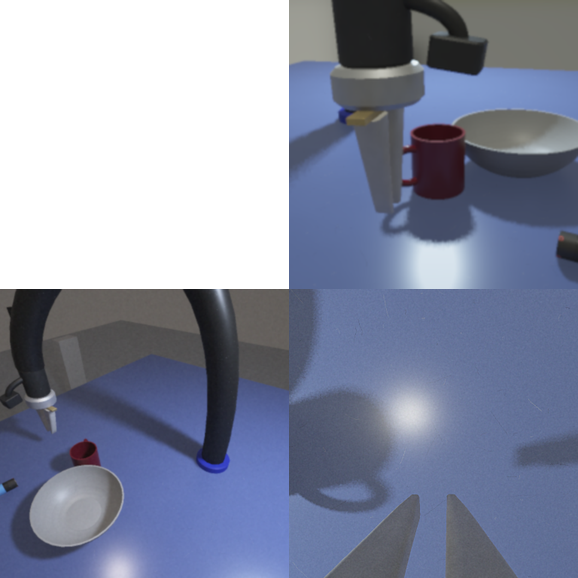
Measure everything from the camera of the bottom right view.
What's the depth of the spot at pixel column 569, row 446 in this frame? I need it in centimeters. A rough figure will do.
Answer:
18 cm
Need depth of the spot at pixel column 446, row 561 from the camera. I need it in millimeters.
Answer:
81 mm
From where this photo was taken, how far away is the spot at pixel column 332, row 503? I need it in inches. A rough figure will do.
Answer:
8 in
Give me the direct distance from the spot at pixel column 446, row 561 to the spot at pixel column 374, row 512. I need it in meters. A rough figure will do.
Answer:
0.13 m
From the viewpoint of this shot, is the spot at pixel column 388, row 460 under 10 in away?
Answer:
Yep
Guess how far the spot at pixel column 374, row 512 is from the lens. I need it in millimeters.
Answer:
198 mm
